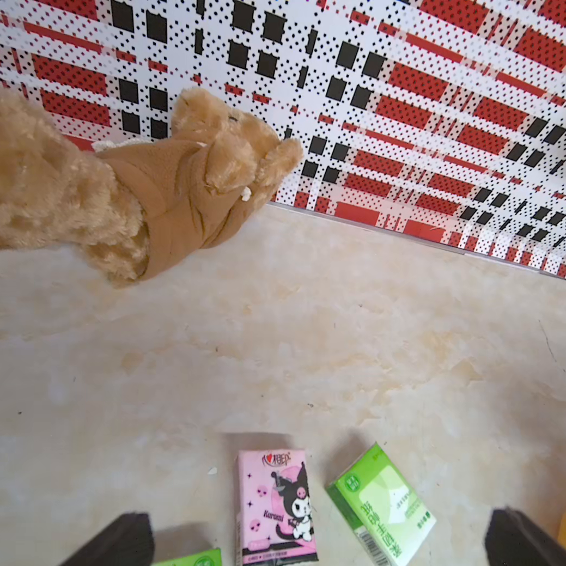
Figure out whether the corner pink packet at (274, 518) lies left or right of the hand. Reply in plain English.
To line up with the corner pink packet at (274, 518), the gripper must shift left.
Distance from the jaw tips to the green packet at (390, 521) along the approach axis (cm)? Reply in plain English.
To be level with the green packet at (390, 521), the gripper must still advance 12.0cm.
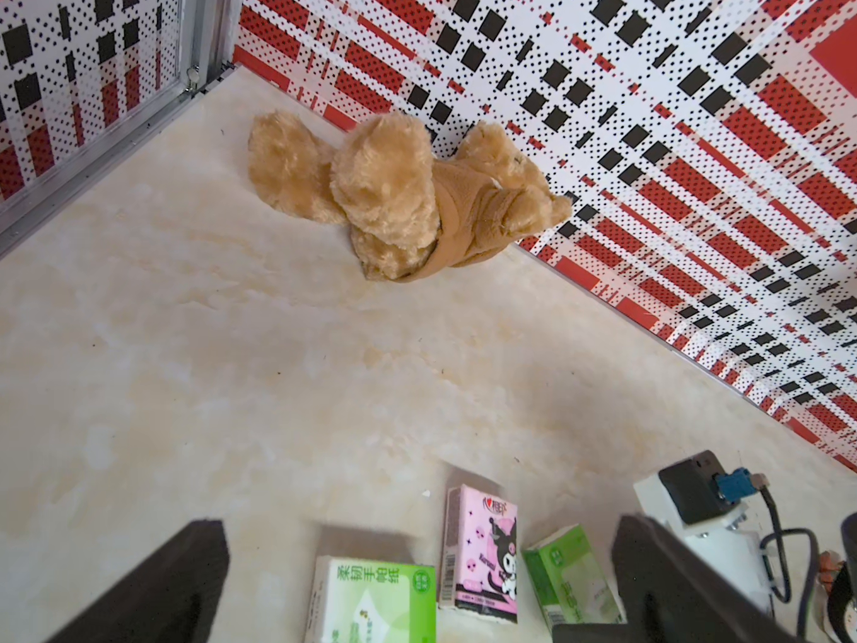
Figure out whether the green packet at (570, 584) lies left or right of the hand. Reply in plain English.
To line up with the green packet at (570, 584), the gripper must shift right.
Distance from the jaw tips to the box at (372, 615) along the approach axis (cm)? Reply in plain English.
To be level with the box at (372, 615), the gripper must still advance 8.0cm.
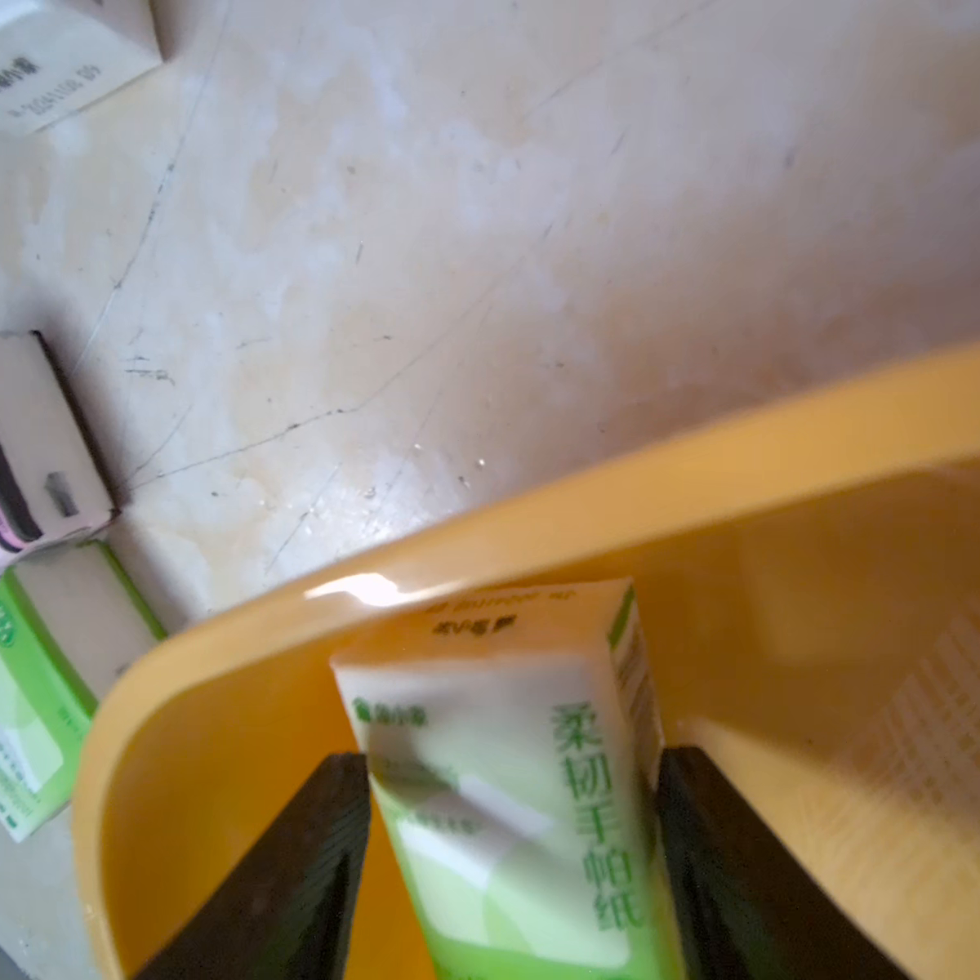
Figure out whether the green packet at (62, 627) lies left or right of the hand. Reply in plain English.
To line up with the green packet at (62, 627), the gripper must shift left.
Distance from the jaw tips to the green packet at (62, 627) along the approach axis (cm)? Reply in plain English.
To be level with the green packet at (62, 627), the gripper must still advance 4.9cm.
